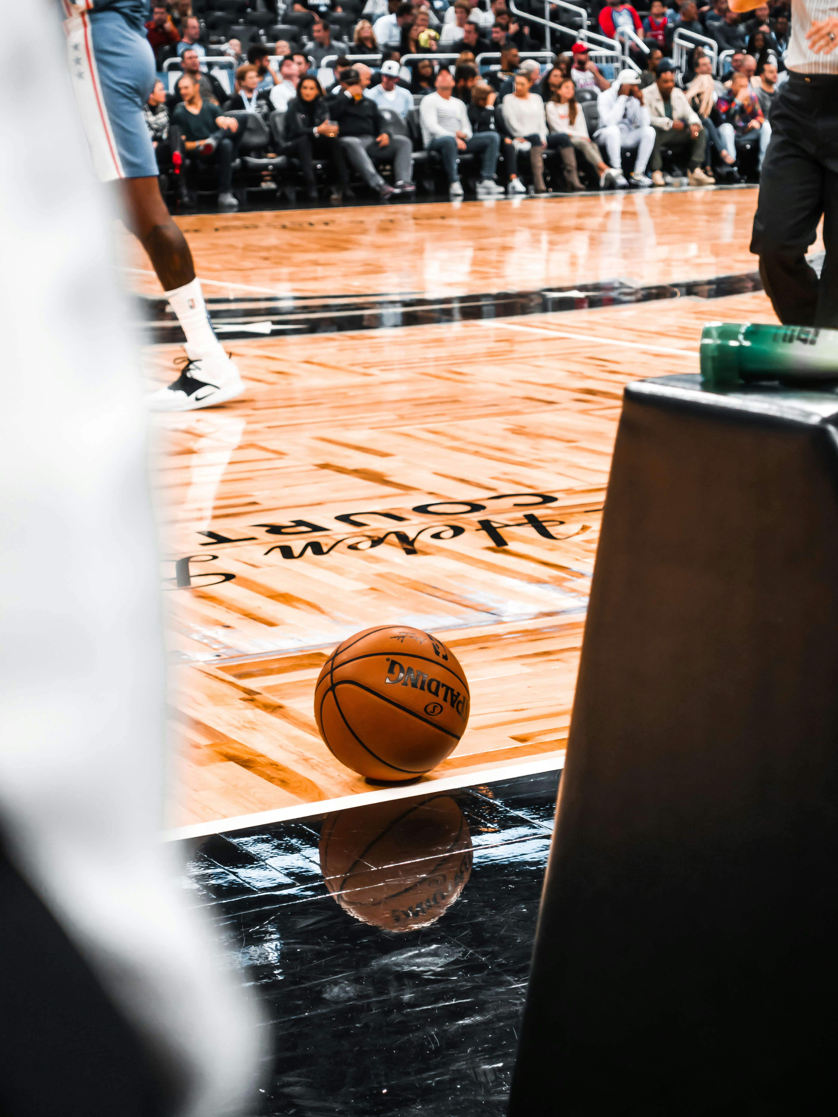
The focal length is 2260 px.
<question>Next, the distance between the point at (439, 721) and the spalding basketball at (391, 703). Roughly is fine.</question>
<answer>It's about 8 centimetres.</answer>
<question>Is it the case that the point at (615, 532) is closer to the camera than the point at (276, 875)? (Y/N)</question>
<answer>Y</answer>
<question>In this picture, how far from the camera is the spalding basketball at (391, 703)? Roughly is fine.</question>
<answer>Estimated at 362 centimetres.</answer>
<question>Looking at this photo, what's the depth of the point at (439, 721)? Roughly is fine.</question>
<answer>Depth: 363 centimetres.</answer>
<question>Could you estimate how far the point at (225, 747) is from the camera? Roughly is fine.</question>
<answer>Approximately 375 centimetres.</answer>
